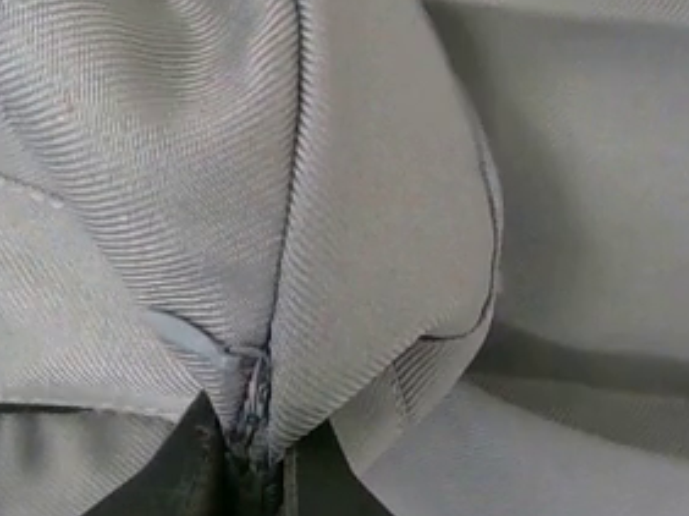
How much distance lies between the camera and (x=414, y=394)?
15.8 centimetres

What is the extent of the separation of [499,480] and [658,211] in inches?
2.46

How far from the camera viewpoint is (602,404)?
20.2 centimetres

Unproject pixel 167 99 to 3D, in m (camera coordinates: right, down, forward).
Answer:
(-0.023, -0.020, 0.122)

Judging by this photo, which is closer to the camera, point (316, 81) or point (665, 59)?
point (316, 81)

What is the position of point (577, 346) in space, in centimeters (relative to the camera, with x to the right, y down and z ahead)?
(4.8, 1.8, 20.0)

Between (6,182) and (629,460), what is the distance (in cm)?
13.0

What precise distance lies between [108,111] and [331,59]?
29 mm

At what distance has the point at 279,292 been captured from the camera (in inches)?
4.80

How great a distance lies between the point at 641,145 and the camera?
7.51 inches

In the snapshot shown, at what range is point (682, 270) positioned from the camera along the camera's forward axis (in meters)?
0.196

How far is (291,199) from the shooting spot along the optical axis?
0.398ft

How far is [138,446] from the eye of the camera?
18.1 cm

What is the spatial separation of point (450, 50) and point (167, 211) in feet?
0.276

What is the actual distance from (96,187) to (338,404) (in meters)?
0.042

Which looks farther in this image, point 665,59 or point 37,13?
point 665,59

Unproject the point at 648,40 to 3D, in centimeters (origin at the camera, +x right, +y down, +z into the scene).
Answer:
(5.7, -4.1, 18.5)

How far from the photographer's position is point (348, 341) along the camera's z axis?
4.96 inches

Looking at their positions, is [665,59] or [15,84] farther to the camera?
[665,59]

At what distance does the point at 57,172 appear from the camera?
0.125m

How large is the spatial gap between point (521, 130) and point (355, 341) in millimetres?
79
